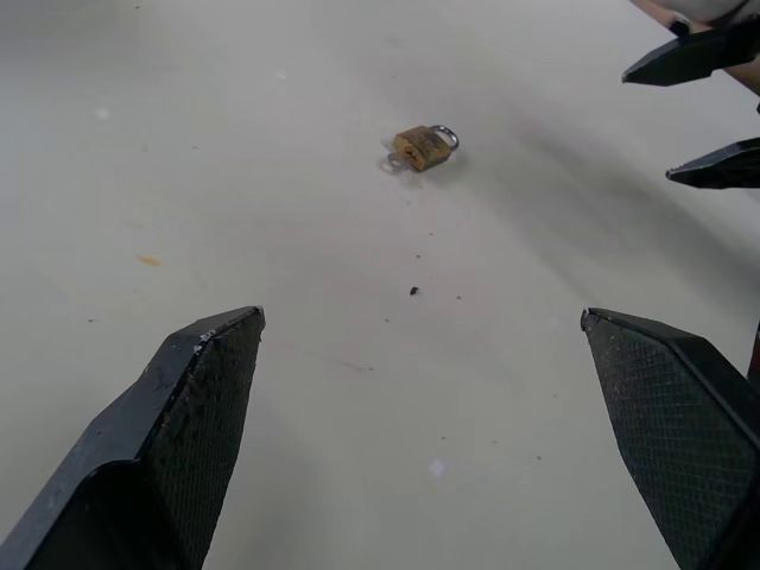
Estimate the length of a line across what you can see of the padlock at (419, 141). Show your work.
Actual size ≈ 2.2 cm
Edges: (413, 127), (430, 168)
Size in pixels = sqrt((430 - 413)^2 + (168 - 127)^2) = 44 px
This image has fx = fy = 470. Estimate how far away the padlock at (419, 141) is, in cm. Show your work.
Depth = focal length * actual size / size in pixels = 470 * 2.2 / 44 = 23.5 cm
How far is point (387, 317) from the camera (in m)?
0.16
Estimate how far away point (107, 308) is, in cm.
12.5
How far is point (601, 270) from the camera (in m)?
0.22
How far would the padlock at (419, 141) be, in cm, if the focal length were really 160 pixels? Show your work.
Depth = focal length * actual size / size in pixels = 160 * 2.2 / 44 = 8.0 cm
